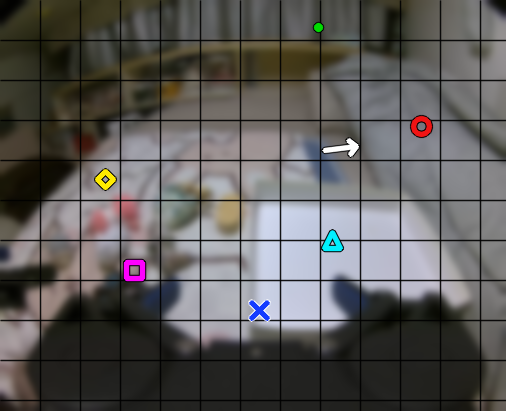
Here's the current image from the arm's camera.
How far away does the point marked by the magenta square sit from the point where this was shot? Depth: 323 mm.
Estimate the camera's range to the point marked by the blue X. I'd say 277 mm.
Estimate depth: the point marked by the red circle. It's roughly 510 mm from the lens.
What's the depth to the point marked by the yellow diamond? Looks like 525 mm.
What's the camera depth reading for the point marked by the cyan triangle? About 369 mm.
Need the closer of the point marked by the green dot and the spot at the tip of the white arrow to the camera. The spot at the tip of the white arrow is closest.
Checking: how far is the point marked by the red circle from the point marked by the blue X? Looks like 634 mm.
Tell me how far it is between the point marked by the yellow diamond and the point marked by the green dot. Roughly 1402 mm in a straight line.
